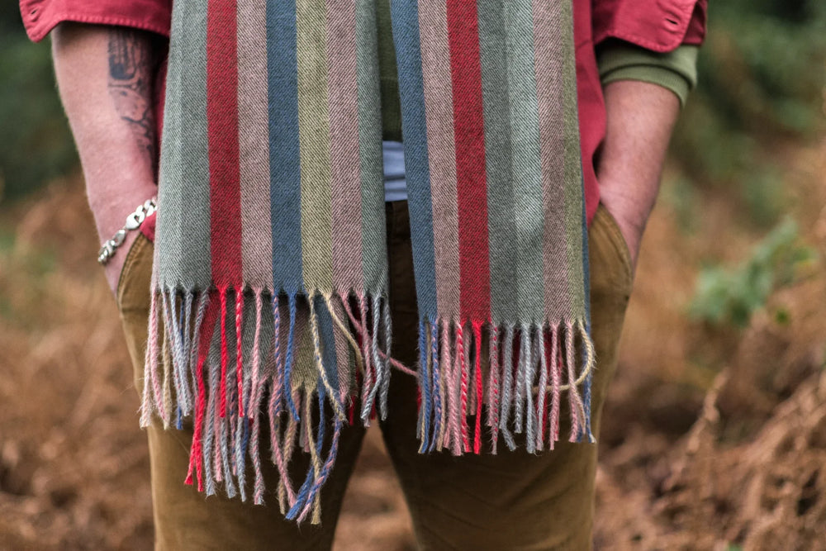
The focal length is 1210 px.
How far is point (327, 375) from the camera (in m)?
0.95
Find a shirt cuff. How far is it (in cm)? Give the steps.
Position in the image: (649, 66)
Endpoints: (596, 58), (696, 73)
Span in the image = √((696 − 596)² + (73 − 58)²) = 101 px
Actual span ≈ 8.9 cm
Distance = focal length × actual span ÷ span in the image = 1210 × 8.9 ÷ 101 = 106.6 cm
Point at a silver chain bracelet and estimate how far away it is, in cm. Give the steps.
Position in the image: (127, 227)
Endpoints: (97, 261), (154, 198)
Span in the image = √((154 − 97)² + (261 − 198)²) = 85 px
Actual span ≈ 6.9 cm
Distance = focal length × actual span ÷ span in the image = 1210 × 6.9 ÷ 85 = 98.2 cm
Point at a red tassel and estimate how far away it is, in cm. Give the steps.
Position in the image: (478, 387)
Endpoints: (478, 321), (478, 453)
Span in the image = 453 − 321 = 132 px
Actual span ≈ 10.5 cm
Distance = focal length × actual span ÷ span in the image = 1210 × 10.5 ÷ 132 = 96.2 cm
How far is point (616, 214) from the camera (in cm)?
102.8
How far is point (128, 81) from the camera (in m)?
1.00
